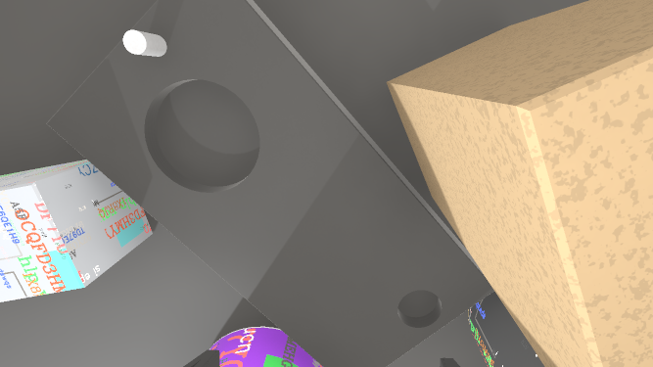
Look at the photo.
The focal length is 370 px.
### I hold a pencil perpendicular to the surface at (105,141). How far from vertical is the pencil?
0 deg

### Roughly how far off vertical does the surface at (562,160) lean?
90 deg

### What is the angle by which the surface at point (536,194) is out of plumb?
0 deg

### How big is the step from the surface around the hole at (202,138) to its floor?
1 cm

